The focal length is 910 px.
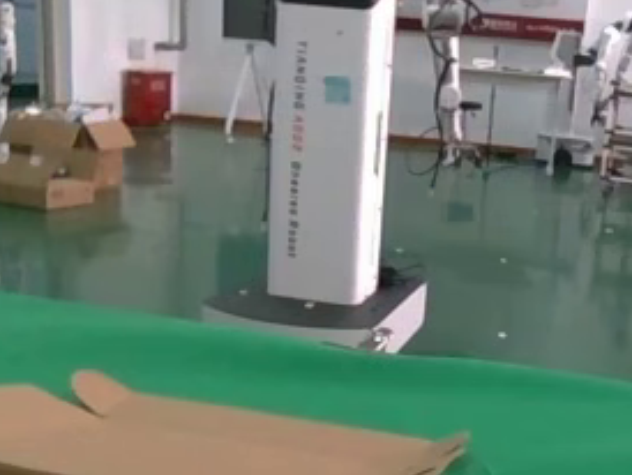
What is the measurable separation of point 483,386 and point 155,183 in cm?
506.6

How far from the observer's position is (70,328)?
866 millimetres

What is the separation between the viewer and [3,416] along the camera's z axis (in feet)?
1.984

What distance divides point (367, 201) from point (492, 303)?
3.886ft

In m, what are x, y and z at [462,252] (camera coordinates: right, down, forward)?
(0.708, 0.072, 4.324)

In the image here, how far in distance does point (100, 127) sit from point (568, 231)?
8.763ft

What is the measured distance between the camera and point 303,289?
106.21 inches

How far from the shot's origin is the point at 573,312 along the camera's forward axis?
11.538ft

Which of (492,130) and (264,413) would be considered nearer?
(264,413)

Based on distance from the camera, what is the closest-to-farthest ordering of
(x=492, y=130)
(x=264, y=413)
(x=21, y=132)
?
(x=264, y=413) → (x=21, y=132) → (x=492, y=130)

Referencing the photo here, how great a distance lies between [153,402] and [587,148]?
588.7cm

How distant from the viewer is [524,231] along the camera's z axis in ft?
15.600

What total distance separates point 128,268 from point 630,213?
2958mm

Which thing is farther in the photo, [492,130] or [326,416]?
[492,130]

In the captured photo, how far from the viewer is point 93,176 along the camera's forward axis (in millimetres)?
5369

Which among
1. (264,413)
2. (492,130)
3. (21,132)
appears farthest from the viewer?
(492,130)

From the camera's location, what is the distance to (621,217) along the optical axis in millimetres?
5124

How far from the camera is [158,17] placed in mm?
7340

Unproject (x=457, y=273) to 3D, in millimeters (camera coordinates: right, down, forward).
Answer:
(638, 161, 4025)

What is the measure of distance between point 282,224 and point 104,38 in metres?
4.715

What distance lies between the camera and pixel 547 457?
1.992ft

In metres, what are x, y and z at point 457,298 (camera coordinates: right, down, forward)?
(0.580, 0.249, 3.652)
